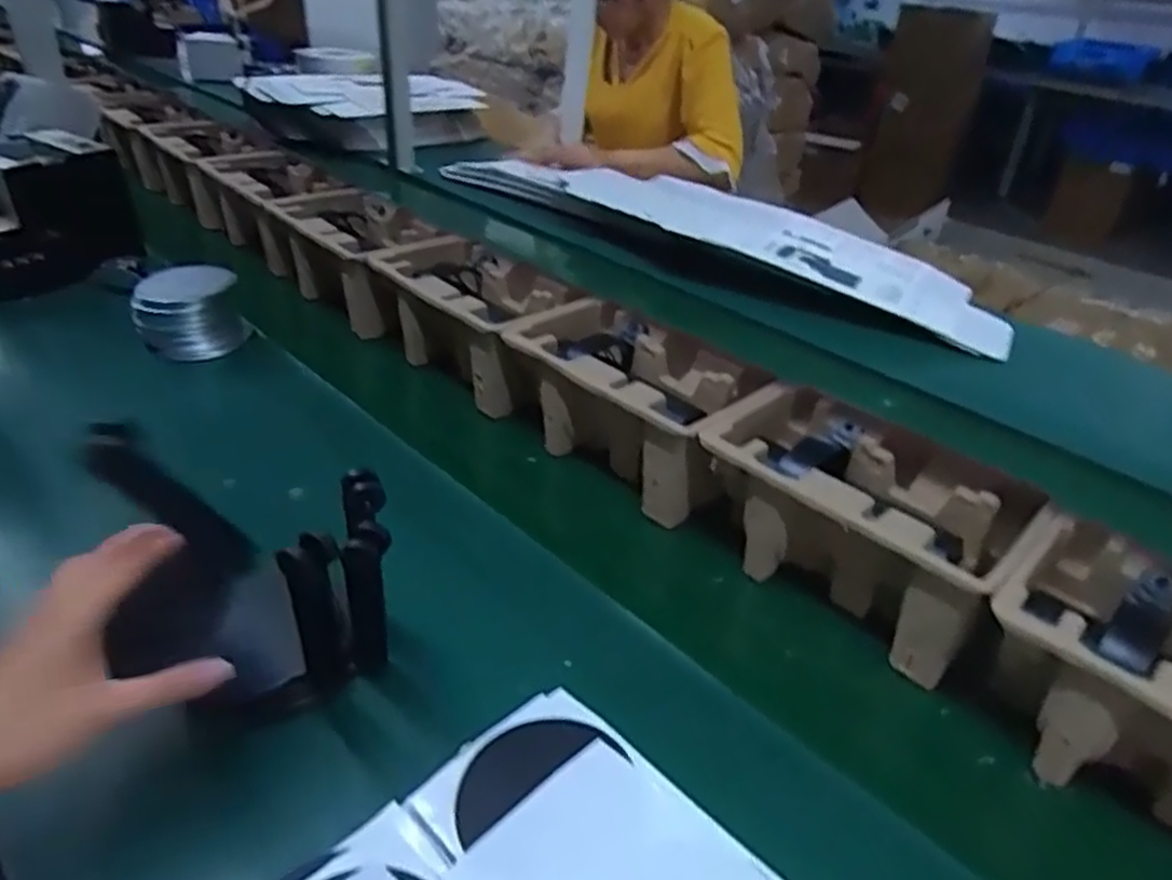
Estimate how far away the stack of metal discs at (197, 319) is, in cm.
83.6
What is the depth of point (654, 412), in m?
0.66
